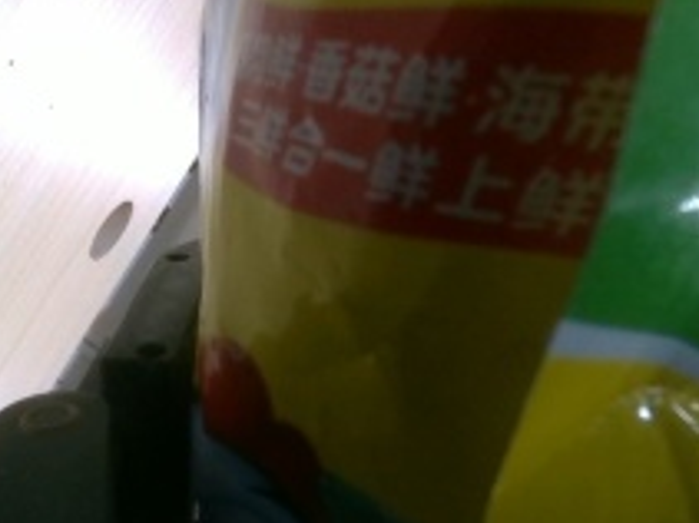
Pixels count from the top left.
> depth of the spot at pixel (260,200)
0.061 m
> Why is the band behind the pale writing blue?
The band behind the pale writing is actually red, not blue.
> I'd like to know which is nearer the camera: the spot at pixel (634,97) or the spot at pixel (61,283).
the spot at pixel (634,97)
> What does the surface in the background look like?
It's a pale, wood-like surface, brightly lit and with a dark oval mark or hole in it.
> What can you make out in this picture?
A shiny printed packet, dark gripper parts, a pale wood-like surface
